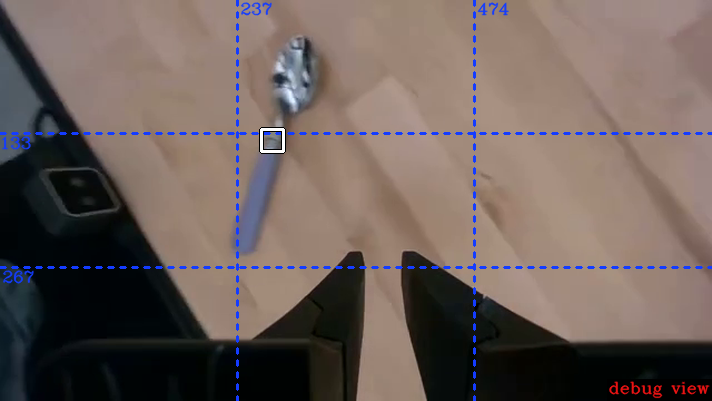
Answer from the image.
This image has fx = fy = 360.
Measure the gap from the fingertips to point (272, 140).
19 cm.

